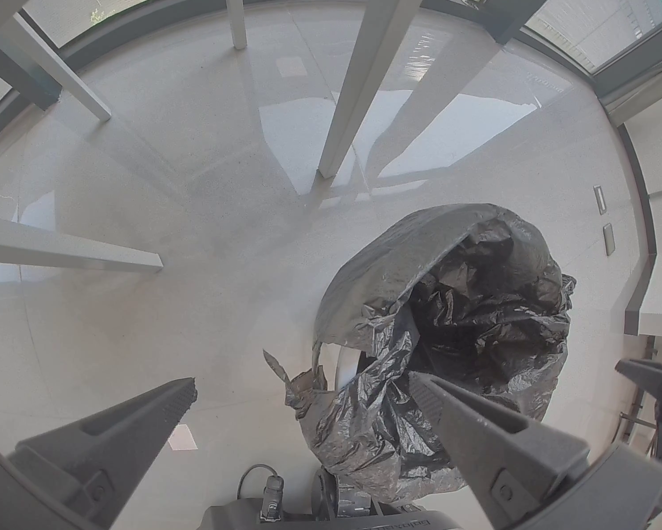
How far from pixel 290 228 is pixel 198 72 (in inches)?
15.49

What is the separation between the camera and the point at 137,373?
0.942 ft

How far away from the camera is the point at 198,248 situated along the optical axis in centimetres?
32.5

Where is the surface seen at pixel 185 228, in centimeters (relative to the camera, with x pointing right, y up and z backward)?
(-23.2, 6.0, -32.2)

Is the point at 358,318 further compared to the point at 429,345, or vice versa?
the point at 429,345

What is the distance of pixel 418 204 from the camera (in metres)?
0.41

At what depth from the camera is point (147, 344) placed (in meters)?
0.30

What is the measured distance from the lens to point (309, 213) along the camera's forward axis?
365 mm

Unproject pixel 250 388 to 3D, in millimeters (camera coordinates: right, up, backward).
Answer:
(-125, -201, -328)

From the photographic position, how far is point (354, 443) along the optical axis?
11.1cm

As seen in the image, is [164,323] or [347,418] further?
[164,323]

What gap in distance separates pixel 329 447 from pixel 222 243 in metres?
0.31

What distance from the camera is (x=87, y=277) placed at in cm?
27.4

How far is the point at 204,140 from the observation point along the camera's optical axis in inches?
13.13

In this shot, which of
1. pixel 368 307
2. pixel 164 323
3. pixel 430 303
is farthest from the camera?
pixel 164 323

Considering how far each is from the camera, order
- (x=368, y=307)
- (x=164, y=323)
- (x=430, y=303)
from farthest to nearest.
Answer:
(x=164, y=323), (x=430, y=303), (x=368, y=307)

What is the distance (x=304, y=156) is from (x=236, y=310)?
279mm

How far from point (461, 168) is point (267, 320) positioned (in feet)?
1.59

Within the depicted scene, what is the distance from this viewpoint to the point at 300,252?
358mm

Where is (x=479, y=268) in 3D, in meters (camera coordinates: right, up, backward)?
(0.131, -0.003, -0.188)

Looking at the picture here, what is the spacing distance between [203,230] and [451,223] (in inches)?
13.39

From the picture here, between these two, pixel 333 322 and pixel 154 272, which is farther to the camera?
pixel 154 272

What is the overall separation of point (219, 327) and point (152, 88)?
1.666ft
